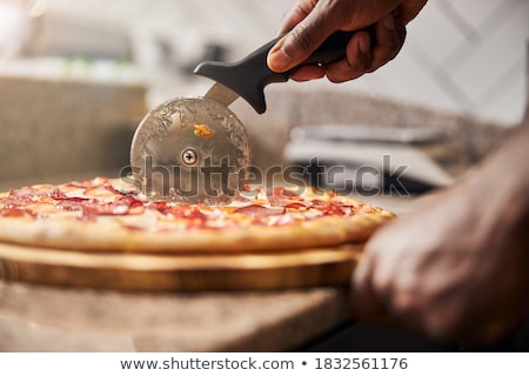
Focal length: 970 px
Q: Do you think the pizza cutter or the black cutter handle at <262, 75> is bigger in real life?
A: The pizza cutter.
